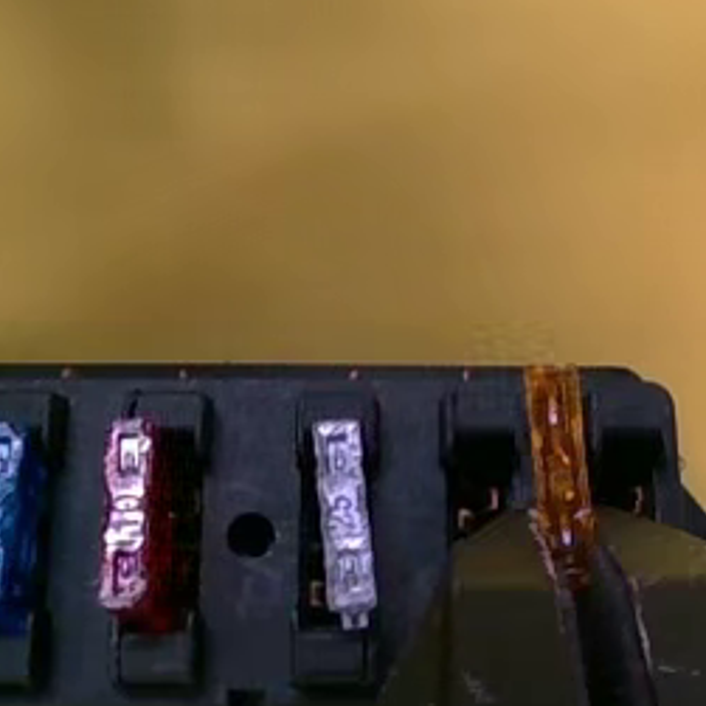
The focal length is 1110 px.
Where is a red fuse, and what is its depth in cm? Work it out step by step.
Location: (142, 575)
Endpoints: (143, 420), (143, 631)
Apparent size = 631 - 420 = 211 px
Actual size: about 2.0 cm
Distance from the camera = focal length * actual size / apparent size = 1110 * 2.0 / 211 = 10.5 cm
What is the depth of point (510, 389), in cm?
11.5
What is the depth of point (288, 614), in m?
0.106
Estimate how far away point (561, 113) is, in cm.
15.2
